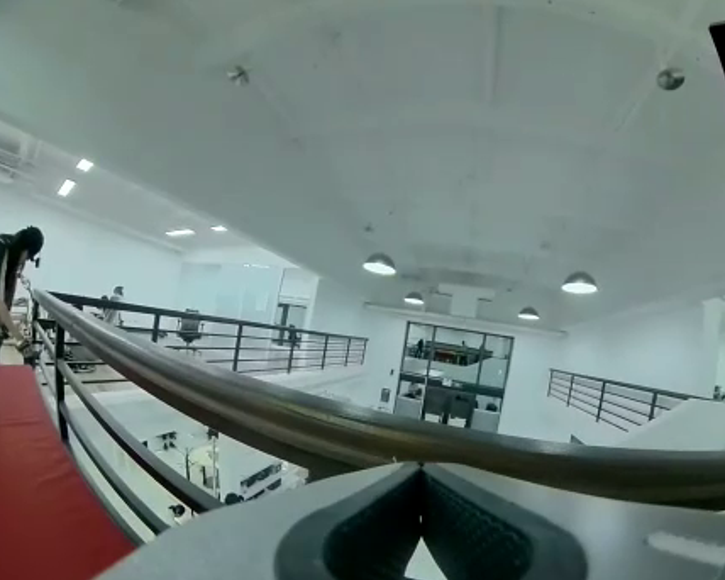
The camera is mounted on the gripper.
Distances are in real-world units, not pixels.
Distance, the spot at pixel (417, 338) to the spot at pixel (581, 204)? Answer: Looks like 586cm.
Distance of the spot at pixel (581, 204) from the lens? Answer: The spot at pixel (581, 204) sits about 288cm away.
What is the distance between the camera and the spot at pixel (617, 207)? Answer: Roughly 255cm from the viewpoint.
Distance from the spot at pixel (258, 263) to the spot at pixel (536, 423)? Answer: Just about 872cm.
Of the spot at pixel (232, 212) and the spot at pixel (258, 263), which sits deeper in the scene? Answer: That would be the spot at pixel (258, 263).
